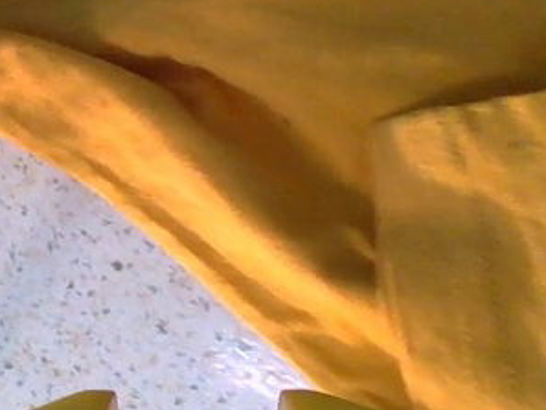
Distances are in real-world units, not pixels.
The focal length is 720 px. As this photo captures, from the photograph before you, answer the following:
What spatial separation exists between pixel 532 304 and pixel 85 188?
135mm

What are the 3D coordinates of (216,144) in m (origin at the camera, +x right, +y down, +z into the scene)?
(-0.015, -0.016, 0.184)

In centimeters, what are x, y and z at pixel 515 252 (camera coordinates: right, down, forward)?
(5.0, 1.0, 15.8)

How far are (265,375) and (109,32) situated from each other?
0.353 feet

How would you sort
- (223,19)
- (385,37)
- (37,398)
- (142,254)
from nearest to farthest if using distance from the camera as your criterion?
(385,37) → (223,19) → (142,254) → (37,398)

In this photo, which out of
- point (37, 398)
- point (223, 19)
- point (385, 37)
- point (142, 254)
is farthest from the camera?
point (37, 398)

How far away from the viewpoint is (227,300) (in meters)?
0.195

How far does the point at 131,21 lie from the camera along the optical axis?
203mm

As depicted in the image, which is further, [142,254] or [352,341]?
[142,254]

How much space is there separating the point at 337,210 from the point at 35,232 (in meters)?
0.116

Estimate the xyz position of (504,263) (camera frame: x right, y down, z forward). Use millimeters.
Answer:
(48, 12, 159)

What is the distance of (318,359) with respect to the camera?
0.185 metres

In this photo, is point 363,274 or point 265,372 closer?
point 363,274

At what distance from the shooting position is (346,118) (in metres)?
0.174

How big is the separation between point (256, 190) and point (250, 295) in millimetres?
30

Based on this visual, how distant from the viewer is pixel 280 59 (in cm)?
18.2

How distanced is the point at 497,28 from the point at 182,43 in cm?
8.3

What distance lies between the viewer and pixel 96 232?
22.6cm

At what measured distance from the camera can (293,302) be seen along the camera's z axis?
18.4cm

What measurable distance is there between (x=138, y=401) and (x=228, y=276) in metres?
0.060

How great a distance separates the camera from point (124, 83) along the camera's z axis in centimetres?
19.0

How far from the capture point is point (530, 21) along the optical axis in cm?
15.1

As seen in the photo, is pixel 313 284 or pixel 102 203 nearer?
pixel 313 284
